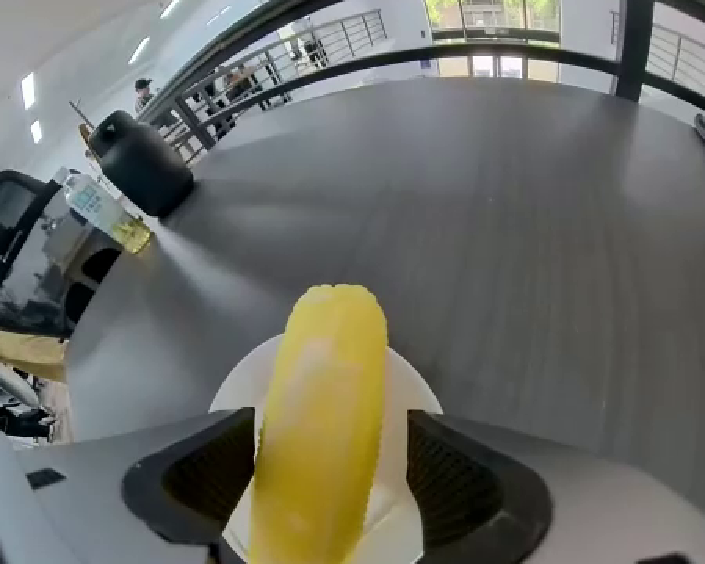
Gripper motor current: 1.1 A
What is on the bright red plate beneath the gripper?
The plate is white, not red, and a yellow corn cob is over it.

Is the spot at pixel (265, 301) nearer than 80 mm to the camera or not?
no

Report the depth value at the spot at (138, 165).
299 mm

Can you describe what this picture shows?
A gripper with two dark fingers is around a yellow corn cob above a white plate on a dark grey table, with a bottle and a black container near the table's edge and a railing behind.

is the spot at pixel (375, 238) nearer to camera compared to the spot at pixel (522, 370)
no

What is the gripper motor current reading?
1.1 A

The spot at pixel (218, 185) is it farther from camera than the spot at pixel (505, 270)?
yes

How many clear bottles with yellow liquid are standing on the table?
One bottle

